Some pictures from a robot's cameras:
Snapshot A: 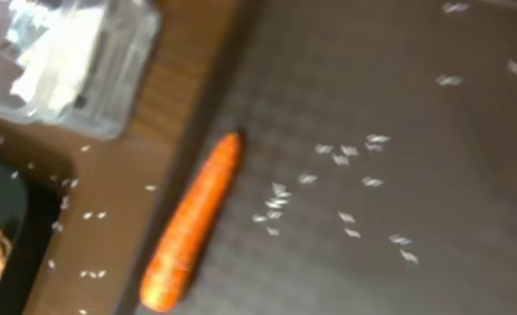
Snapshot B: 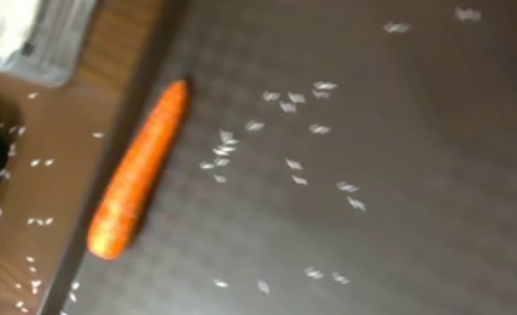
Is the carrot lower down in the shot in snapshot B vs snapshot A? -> No.
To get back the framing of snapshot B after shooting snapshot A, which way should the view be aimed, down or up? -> Down.
